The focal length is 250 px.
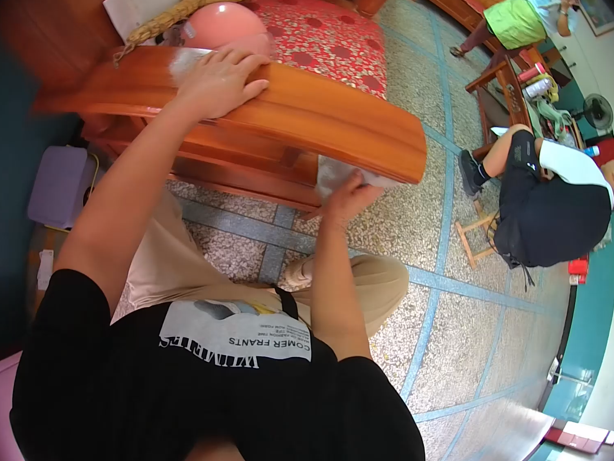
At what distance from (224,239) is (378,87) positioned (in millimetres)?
690

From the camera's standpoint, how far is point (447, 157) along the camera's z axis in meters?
1.155

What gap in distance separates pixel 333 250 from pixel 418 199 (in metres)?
0.836

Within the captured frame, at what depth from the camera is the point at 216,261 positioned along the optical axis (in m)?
0.827

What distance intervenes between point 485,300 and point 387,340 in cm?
73.6

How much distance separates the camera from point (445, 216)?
44.01 inches

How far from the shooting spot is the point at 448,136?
117.3 cm

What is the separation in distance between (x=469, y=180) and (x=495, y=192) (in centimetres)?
38.1

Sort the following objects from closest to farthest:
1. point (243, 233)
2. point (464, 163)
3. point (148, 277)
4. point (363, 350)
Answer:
point (363, 350) < point (148, 277) < point (243, 233) < point (464, 163)

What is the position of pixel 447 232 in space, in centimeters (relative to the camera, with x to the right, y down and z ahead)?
(70.0, 0.7, 111.5)

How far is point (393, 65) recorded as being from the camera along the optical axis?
43.59 inches

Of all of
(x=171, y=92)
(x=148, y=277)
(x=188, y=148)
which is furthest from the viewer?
(x=188, y=148)

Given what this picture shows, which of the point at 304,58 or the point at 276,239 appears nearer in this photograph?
the point at 304,58

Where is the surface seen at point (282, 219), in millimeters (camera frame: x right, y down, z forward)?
(-88, -39, 907)

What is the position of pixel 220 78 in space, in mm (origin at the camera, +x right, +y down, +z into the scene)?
(-101, -182, 248)

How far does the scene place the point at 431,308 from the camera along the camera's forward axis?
1.038m

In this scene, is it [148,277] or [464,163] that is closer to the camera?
[148,277]

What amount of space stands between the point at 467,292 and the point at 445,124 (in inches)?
36.84

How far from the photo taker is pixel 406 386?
953 mm

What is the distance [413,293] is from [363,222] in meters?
0.398

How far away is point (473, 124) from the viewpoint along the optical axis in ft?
4.153

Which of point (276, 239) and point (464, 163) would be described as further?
point (464, 163)

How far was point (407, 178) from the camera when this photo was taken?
357 millimetres
